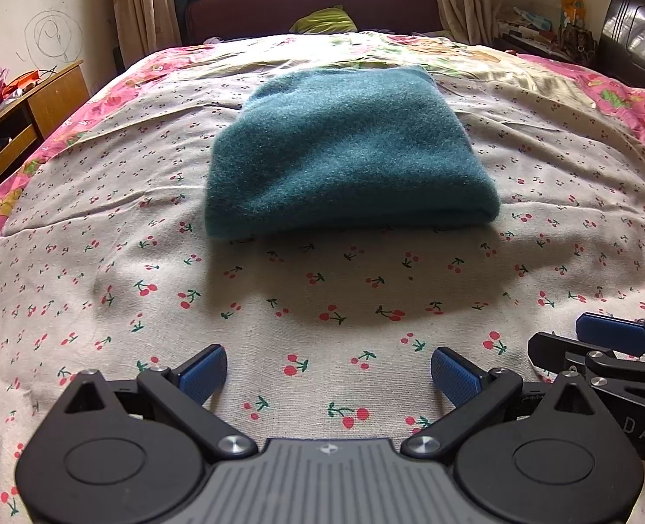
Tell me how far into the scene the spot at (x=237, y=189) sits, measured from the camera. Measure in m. Approx. 0.204 metres
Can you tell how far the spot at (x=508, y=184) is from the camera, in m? Approx. 0.277 metres
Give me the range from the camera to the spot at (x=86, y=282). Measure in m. Approx. 0.214 metres
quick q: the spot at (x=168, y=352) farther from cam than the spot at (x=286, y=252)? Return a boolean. False
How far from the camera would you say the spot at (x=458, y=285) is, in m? Approx. 0.202 metres
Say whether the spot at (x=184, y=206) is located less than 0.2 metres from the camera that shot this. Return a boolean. False
